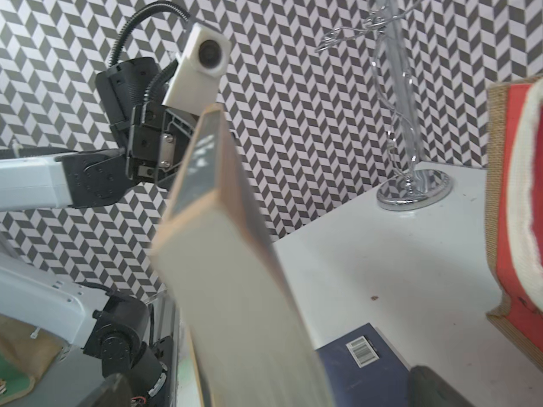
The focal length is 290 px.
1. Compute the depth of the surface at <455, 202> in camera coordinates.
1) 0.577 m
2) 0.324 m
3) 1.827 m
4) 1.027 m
1
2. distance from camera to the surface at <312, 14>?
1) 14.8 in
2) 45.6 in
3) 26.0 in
3
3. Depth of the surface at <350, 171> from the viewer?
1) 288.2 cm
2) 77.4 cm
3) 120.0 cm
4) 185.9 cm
2
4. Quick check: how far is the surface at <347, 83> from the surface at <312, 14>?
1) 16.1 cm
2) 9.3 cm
1
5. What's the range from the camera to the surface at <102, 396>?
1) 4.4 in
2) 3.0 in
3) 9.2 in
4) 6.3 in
2
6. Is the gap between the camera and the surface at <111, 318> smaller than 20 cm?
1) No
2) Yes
1
